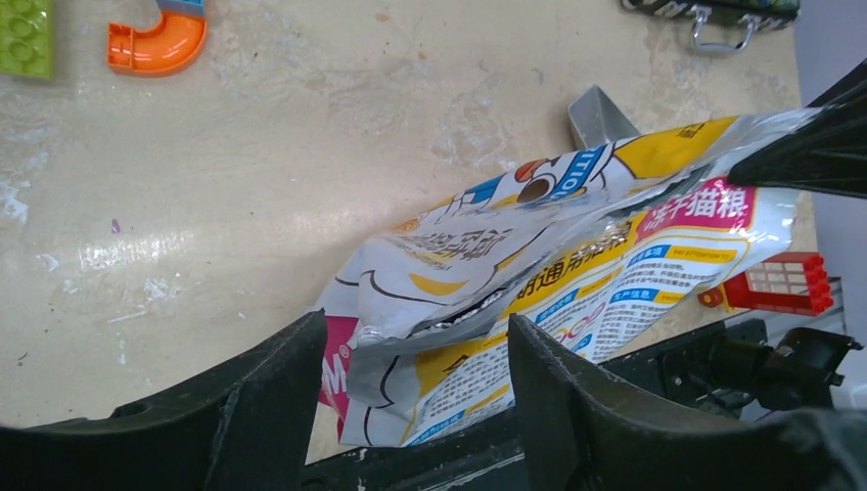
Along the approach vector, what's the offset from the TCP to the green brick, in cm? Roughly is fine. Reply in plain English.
Approximately 23 centimetres.
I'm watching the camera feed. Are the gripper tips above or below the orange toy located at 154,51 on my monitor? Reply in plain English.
The gripper tips appear below the orange toy located at 154,51 in the photo.
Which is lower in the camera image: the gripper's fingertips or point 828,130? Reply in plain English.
The gripper's fingertips are lower in the camera image.
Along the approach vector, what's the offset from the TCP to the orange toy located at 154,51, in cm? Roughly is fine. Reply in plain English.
Approximately 26 centimetres.
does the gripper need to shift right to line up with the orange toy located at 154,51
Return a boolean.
false
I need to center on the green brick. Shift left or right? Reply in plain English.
Left, I think.
